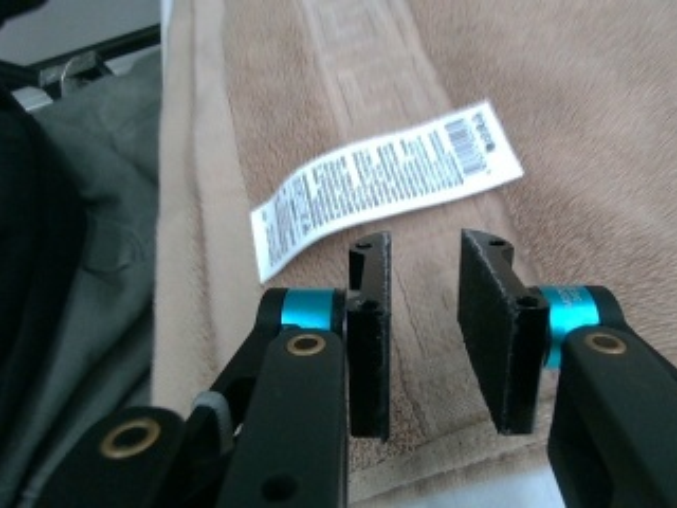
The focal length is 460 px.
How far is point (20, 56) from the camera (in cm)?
130.9
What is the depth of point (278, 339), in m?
0.070
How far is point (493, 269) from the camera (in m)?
0.084
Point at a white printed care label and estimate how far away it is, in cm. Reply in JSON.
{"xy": [386, 183], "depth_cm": 16.6}
